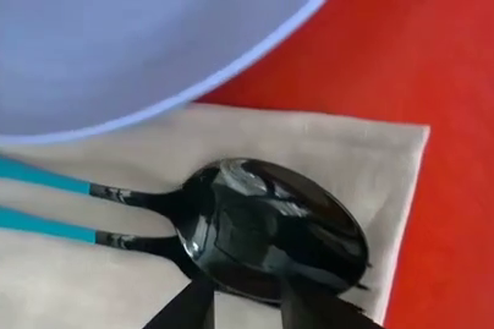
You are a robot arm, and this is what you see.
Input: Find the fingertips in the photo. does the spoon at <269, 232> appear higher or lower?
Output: higher
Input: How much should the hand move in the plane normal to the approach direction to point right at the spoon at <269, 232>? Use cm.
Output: right by 0.8, up by 1.1
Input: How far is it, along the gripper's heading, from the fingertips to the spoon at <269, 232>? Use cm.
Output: 1.4
